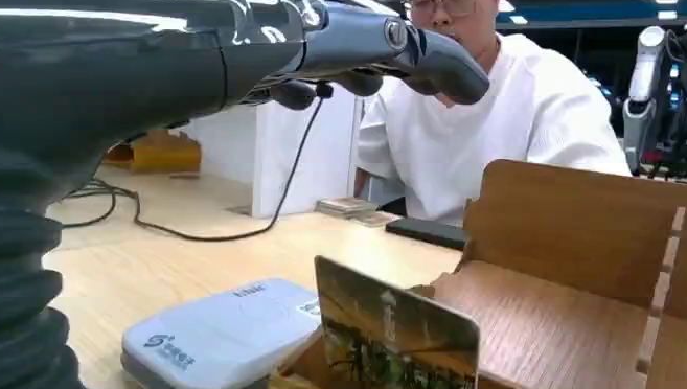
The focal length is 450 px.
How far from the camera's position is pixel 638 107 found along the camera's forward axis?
68.05 inches

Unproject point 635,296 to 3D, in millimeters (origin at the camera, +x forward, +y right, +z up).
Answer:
(208, 142, -50)

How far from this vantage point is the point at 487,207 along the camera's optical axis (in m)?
0.25

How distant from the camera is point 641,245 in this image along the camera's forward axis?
0.671 ft

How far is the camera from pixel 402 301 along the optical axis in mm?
119

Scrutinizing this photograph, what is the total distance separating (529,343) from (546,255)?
0.06 meters

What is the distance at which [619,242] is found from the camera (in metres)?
0.21

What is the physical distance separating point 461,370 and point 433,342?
1.0cm

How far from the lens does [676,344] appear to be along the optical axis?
18.2 centimetres

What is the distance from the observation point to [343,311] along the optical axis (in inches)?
5.37

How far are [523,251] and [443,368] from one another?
0.467 ft

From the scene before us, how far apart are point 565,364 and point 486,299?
2.03 inches

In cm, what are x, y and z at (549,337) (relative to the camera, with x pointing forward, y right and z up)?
(19.4, 9.2, -6.4)

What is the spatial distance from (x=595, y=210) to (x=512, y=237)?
0.04 meters

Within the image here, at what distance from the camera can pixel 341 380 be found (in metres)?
0.15

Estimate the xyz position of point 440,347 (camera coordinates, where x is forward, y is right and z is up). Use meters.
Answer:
(0.116, 0.026, -0.040)

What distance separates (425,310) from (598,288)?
0.495ft

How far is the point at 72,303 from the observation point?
323 mm
